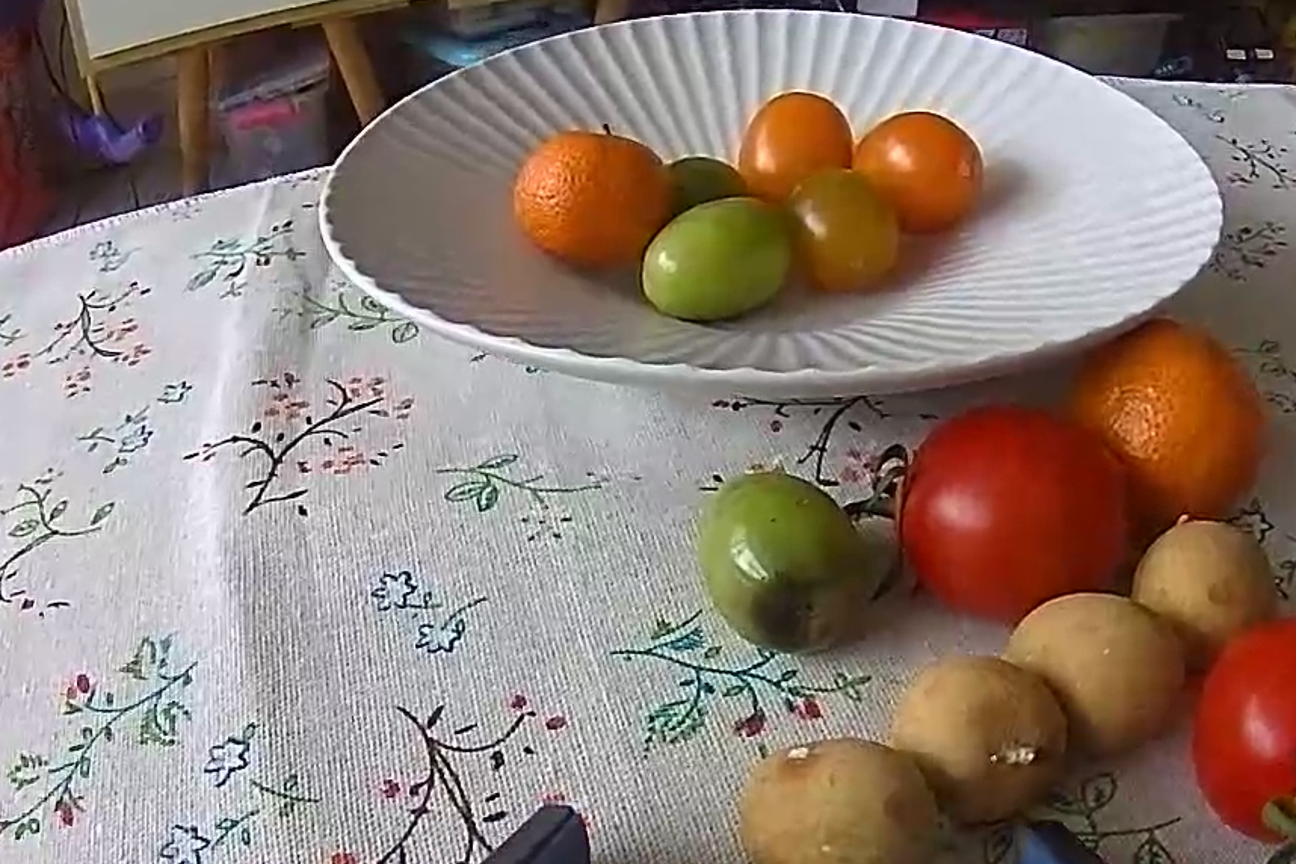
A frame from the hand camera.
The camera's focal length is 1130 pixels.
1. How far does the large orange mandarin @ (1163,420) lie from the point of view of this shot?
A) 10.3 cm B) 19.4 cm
B
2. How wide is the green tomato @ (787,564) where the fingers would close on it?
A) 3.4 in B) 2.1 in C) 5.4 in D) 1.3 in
D
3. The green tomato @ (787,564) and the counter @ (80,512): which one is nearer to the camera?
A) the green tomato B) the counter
A
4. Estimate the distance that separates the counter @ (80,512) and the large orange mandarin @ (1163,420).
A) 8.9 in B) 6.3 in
A
